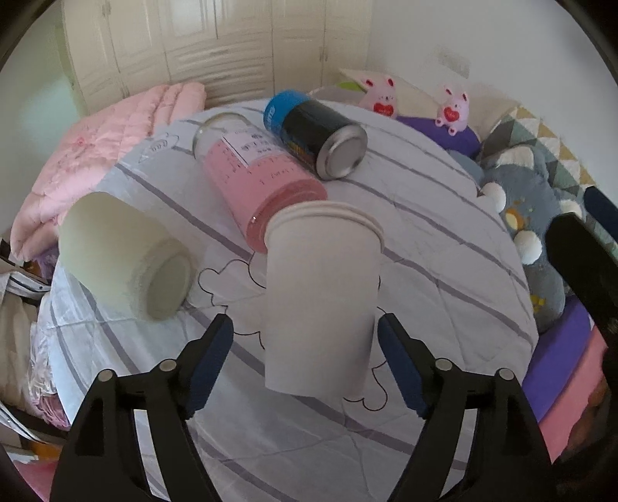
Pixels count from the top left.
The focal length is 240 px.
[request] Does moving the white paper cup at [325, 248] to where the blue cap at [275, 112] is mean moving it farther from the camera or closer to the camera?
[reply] farther
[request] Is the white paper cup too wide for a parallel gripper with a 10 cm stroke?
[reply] no
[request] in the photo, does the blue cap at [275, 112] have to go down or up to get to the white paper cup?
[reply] down
